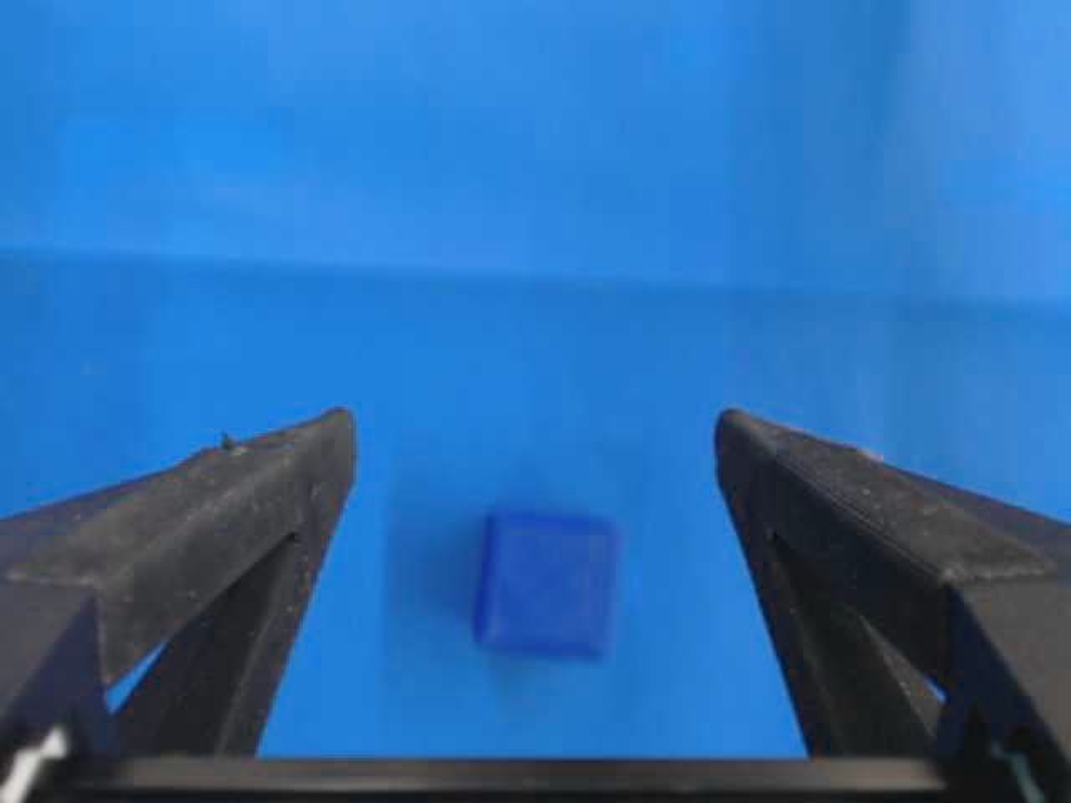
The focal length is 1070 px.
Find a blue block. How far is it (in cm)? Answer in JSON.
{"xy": [546, 581], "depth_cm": 30.9}
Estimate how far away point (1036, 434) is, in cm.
35.4
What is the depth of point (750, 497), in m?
0.147
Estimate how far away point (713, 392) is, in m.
0.350
